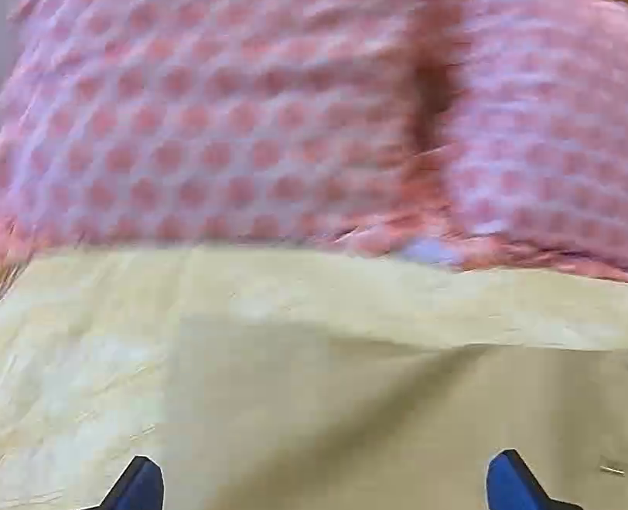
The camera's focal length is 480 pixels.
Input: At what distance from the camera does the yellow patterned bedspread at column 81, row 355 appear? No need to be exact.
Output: 11 inches
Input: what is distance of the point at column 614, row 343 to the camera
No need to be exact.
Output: 14 inches
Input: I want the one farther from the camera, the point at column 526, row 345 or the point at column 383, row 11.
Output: The point at column 383, row 11
